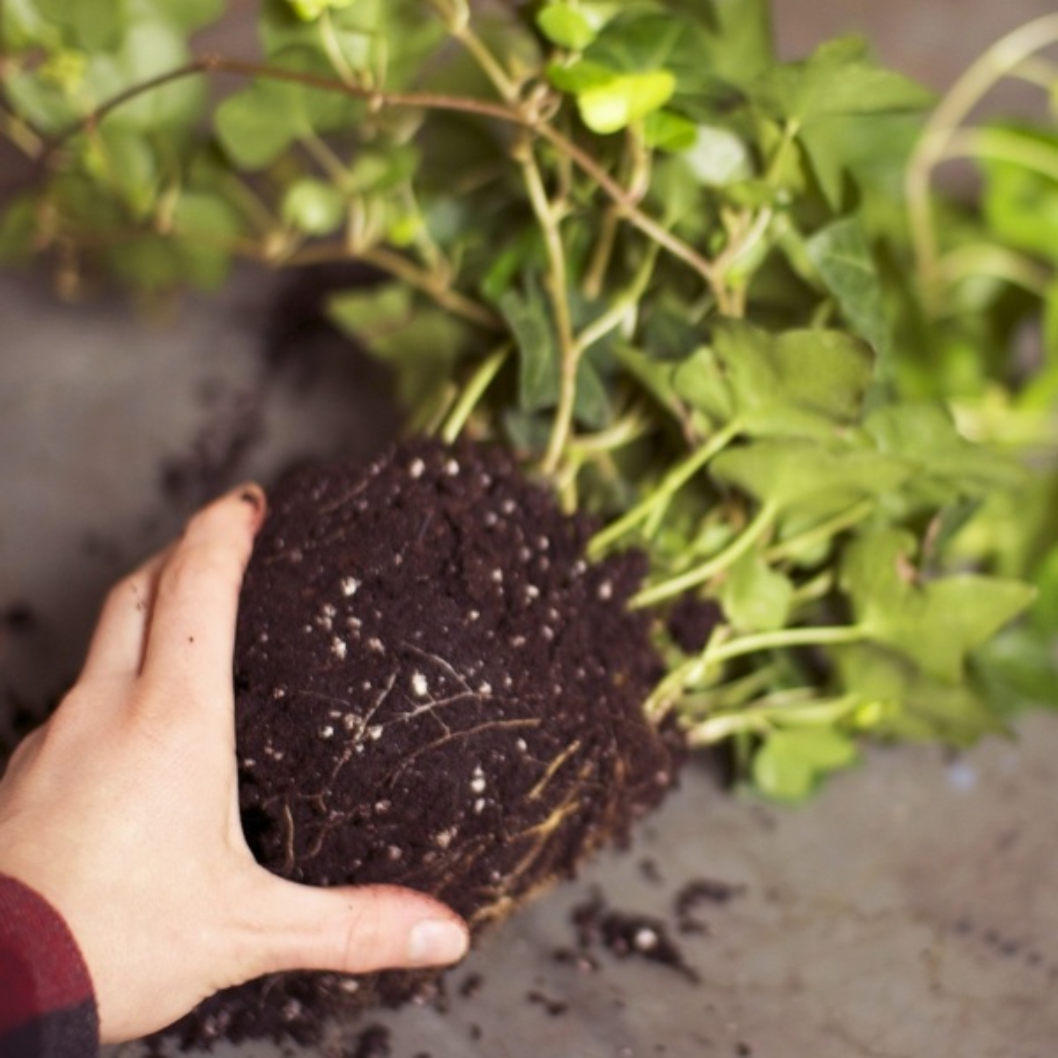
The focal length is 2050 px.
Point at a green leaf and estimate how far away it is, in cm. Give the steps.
Location: (808, 473)
Edge pixels: (713, 468), (907, 476)
Span in the image = √((907 − 713)² + (476 − 468)²) = 194 px
Real span ≈ 6.2 cm
Distance = focal length × real span ÷ span in the image = 2050 × 6.2 ÷ 194 = 65.5 cm
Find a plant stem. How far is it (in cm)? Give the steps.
Location: (420, 103)
Edge pixels: (119, 92), (716, 272)
Span in the image = √((716 − 119)² + (272 − 92)²) = 624 px
Real span ≈ 19.4 cm
Distance = focal length × real span ÷ span in the image = 2050 × 19.4 ÷ 624 = 63.7 cm
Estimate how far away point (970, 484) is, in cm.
69.2
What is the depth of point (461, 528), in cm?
63.6
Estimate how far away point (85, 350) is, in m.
0.868
